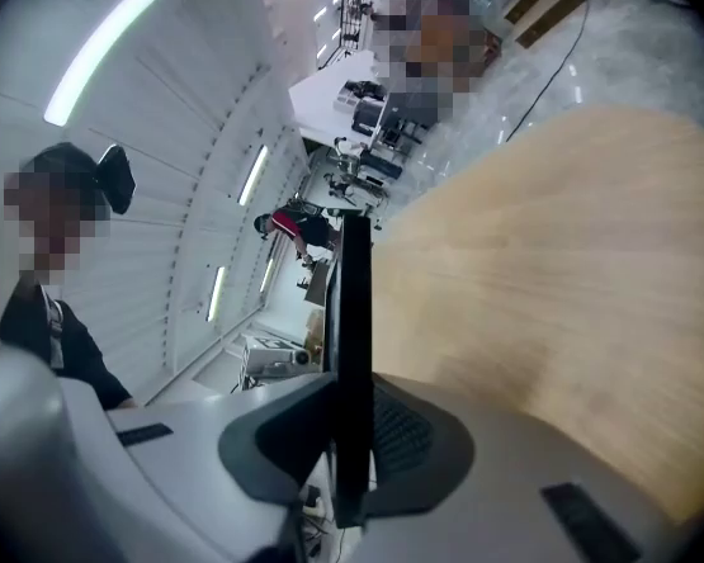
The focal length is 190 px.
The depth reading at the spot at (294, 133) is 12.1 ft.
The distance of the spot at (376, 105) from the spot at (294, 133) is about 6.5 ft.
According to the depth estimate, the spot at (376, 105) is 9.1 ft from the camera.
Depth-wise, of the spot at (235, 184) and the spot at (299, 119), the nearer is the spot at (235, 184).
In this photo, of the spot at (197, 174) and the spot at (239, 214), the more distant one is the spot at (239, 214).
